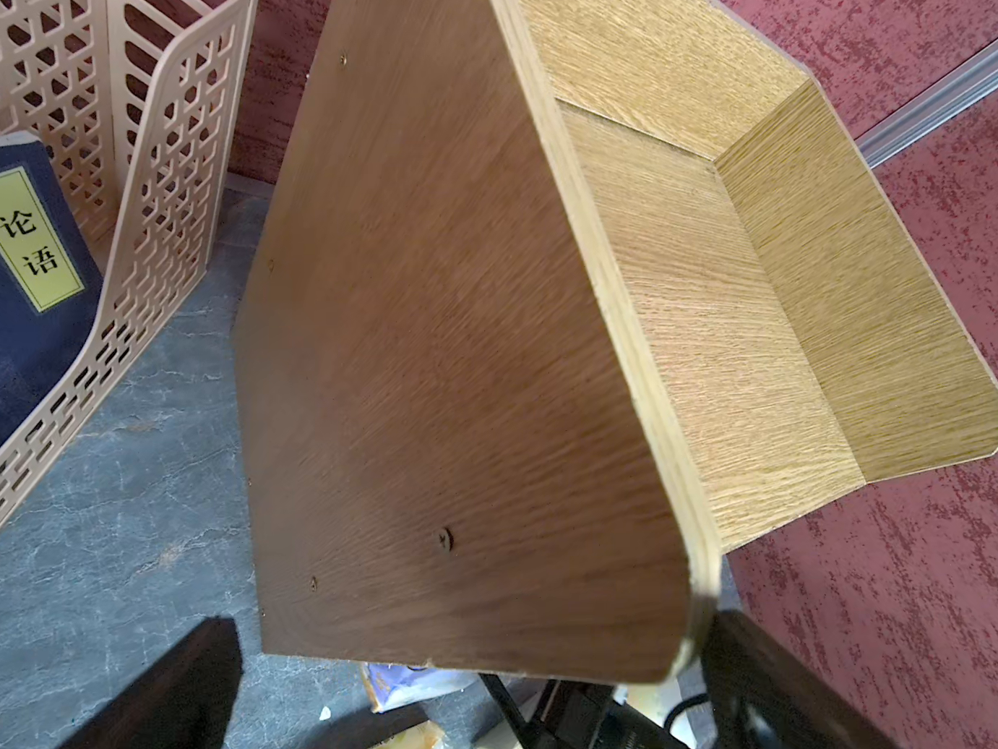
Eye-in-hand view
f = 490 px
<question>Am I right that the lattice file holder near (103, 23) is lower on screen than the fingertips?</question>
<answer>No</answer>
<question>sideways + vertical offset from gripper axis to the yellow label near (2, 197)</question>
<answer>Left by 26.3 cm; up by 4.2 cm</answer>
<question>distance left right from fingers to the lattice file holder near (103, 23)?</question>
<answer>Left by 22.4 cm</answer>
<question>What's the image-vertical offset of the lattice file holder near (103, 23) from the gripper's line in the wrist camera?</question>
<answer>Up by 12.6 cm</answer>
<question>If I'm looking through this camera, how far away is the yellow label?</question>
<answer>About 27.2 cm</answer>
